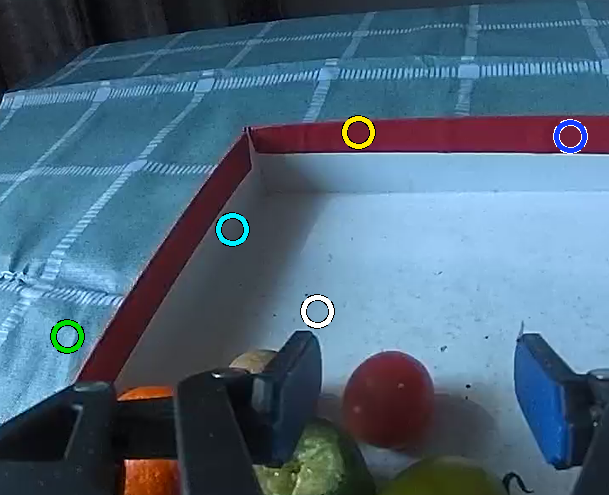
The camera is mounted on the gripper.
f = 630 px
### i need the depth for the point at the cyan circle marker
The camera sees the point at the cyan circle marker at a depth of 26.2 centimeters.

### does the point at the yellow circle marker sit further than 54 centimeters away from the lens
no

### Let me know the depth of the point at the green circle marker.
The scene depth at the point at the green circle marker is 24.3 centimeters.

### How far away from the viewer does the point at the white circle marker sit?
Relative to the camera, the point at the white circle marker sits at a depth of 22.6 centimeters.

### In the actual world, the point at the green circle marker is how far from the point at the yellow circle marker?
distance from the point at the green circle marker to the point at the yellow circle marker is roughly 15.0 centimeters

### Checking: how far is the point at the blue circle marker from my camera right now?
The depth of the point at the blue circle marker is 24.0 centimeters.

